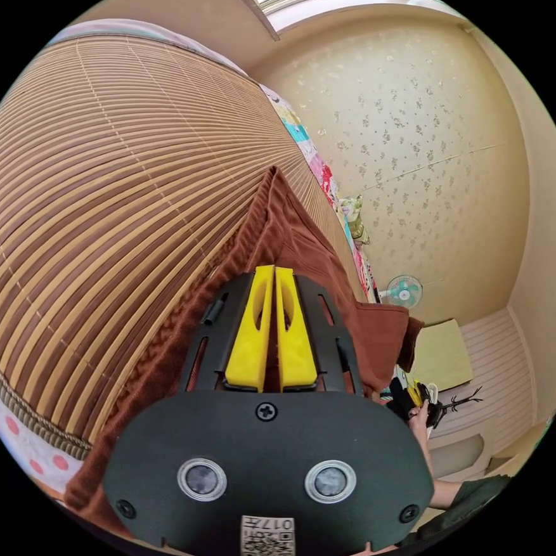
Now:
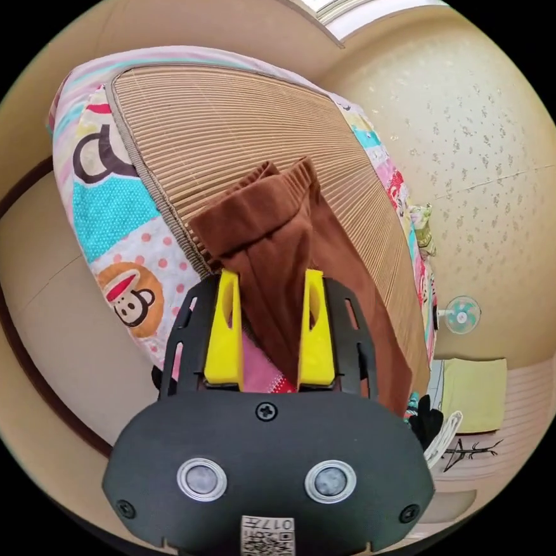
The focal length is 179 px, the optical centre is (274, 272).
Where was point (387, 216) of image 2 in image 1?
[328, 212]
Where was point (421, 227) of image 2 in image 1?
[354, 219]
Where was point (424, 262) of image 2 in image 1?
[359, 251]
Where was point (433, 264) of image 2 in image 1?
[367, 251]
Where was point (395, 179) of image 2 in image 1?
[325, 174]
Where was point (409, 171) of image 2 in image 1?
[336, 165]
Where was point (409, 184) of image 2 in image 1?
[337, 177]
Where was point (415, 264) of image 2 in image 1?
[354, 256]
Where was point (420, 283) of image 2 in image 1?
[361, 273]
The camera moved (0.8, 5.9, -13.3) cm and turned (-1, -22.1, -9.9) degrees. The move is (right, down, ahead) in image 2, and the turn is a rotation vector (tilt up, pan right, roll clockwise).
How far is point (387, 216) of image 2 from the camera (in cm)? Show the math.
Match in image 1: (328, 212)
Lens distortion: too large to triangulate
Depth ≈ 70.3 cm
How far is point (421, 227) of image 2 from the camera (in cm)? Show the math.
Match in image 1: (354, 219)
Lens distortion: too large to triangulate
Depth ≈ 116.1 cm
